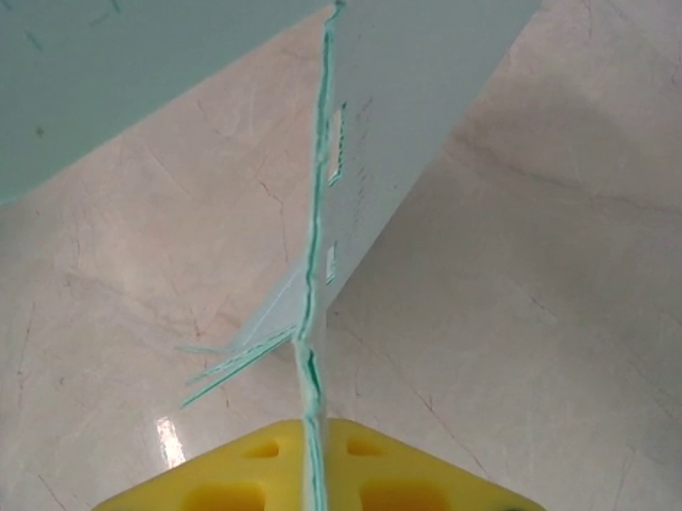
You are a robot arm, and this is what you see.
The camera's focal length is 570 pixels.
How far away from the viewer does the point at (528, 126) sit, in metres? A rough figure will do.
The point at (528, 126) sits about 0.36 metres away.
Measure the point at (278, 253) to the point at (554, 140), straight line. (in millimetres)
Looks like 185 millimetres.
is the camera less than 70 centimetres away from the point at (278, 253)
yes
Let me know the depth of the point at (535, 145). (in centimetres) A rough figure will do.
The depth is 36 centimetres.
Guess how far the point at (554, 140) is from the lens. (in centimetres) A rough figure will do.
I'd say 36 centimetres.
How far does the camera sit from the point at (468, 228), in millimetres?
The depth is 341 millimetres.
